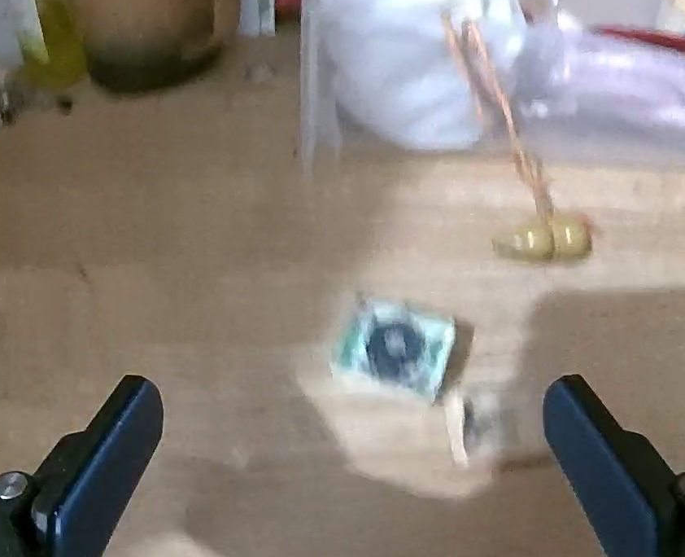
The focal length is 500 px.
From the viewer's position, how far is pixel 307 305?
0.178 m

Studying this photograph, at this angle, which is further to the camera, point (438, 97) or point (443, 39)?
point (438, 97)

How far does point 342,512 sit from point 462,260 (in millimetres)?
108

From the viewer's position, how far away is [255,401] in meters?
0.154

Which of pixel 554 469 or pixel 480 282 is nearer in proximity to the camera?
pixel 554 469

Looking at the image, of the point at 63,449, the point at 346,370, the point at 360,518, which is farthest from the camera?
the point at 346,370

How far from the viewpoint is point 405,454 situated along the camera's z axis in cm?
14.5

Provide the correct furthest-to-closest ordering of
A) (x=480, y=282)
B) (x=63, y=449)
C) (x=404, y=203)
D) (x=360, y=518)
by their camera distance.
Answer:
1. (x=404, y=203)
2. (x=480, y=282)
3. (x=360, y=518)
4. (x=63, y=449)

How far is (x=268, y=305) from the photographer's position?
0.178 m

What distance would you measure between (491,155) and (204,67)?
0.177 metres

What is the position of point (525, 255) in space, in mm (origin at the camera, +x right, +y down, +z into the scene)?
(73, -9, 190)

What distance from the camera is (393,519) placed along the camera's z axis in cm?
13.2

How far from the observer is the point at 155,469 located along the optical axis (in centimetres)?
13.7

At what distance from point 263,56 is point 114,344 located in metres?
0.213

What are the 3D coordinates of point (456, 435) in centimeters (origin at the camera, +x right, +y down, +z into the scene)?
(3.4, 4.7, 14.2)

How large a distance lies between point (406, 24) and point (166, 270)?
5.21 inches

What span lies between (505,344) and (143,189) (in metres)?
0.167

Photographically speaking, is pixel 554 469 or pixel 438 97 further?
pixel 438 97

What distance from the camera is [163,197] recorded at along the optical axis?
210 millimetres

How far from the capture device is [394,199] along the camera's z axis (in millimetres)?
215

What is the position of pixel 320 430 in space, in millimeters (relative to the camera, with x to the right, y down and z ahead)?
(-7, 47, 150)

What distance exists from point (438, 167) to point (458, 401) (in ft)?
0.409

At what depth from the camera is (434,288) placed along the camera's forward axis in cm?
18.6
